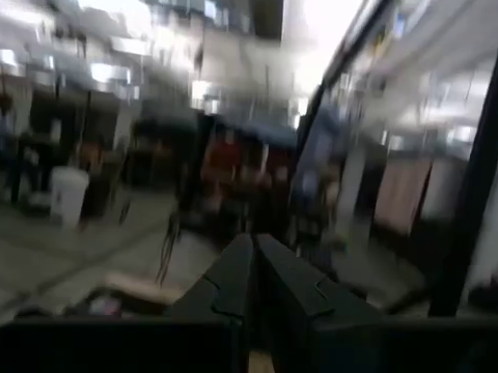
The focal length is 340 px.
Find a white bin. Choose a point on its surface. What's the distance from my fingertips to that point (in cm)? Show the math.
Where the fingertips would meet: at (255, 248), depth ≈ 11.0 cm
White bin: at (70, 182), depth ≈ 410.0 cm
Ahead = object depth - fingertip depth = 410.0 - 11.0 = 399.0 cm
Right of the fingertips ≈ -189.4 cm
Down from the fingertips ≈ -10.2 cm
Distance = √(ahead² + right² + down²) = √(399.0² + (-189.4)² + (-10.2)²) = 441.8 cm
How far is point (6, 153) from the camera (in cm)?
450.1
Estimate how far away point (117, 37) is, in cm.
479.7
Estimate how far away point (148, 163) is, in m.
5.268
